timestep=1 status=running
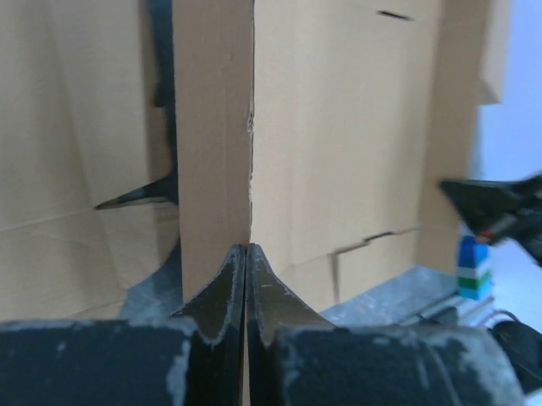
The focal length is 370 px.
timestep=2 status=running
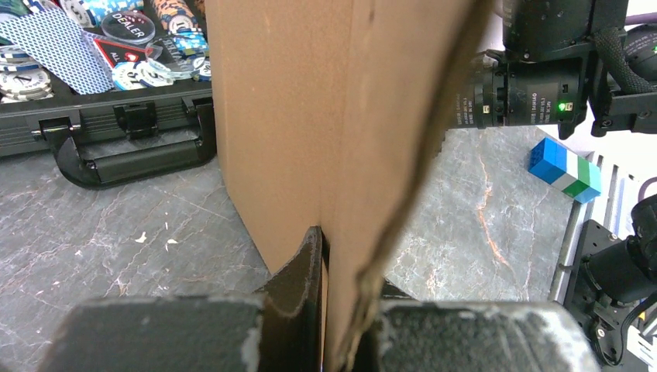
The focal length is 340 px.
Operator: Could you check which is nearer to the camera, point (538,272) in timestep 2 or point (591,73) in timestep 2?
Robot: Point (591,73) in timestep 2.
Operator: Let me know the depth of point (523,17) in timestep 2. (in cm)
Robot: Roughly 22.5 cm.
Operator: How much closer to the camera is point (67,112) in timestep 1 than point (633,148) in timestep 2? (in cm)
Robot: 38.2 cm.
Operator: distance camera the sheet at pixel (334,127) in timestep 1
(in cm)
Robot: Roughly 37.0 cm.
